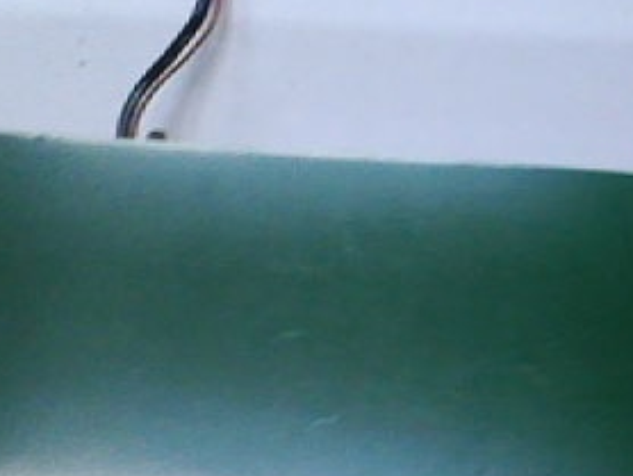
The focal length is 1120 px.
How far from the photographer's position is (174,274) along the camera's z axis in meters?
0.276

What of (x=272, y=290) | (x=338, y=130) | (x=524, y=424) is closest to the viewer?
(x=524, y=424)

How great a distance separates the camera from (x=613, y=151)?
337 millimetres

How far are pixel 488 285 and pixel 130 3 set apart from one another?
18.7 cm

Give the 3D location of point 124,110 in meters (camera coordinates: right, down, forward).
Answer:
(-0.061, -0.040, 0.368)

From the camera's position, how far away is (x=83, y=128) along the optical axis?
0.376 m

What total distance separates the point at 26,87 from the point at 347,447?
0.192 m

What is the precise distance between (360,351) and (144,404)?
5.2 centimetres

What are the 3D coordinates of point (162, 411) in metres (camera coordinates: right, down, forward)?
(-0.036, 0.041, 0.266)

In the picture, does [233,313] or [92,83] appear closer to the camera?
[233,313]

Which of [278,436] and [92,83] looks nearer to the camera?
[278,436]

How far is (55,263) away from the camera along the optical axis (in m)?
0.283

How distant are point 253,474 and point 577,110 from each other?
15.9 cm

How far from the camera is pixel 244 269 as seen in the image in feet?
0.895

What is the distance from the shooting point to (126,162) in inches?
11.34

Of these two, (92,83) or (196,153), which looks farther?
(92,83)

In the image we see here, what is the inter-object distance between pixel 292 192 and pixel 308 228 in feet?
0.034

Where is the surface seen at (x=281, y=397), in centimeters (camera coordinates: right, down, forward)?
(-0.8, 3.7, 26.2)

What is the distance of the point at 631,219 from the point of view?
257 millimetres

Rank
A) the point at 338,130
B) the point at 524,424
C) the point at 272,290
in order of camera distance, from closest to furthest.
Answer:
the point at 524,424 < the point at 272,290 < the point at 338,130

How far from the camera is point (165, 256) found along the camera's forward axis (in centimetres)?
27.8

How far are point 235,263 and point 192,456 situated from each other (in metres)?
0.047

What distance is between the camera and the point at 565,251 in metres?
0.258
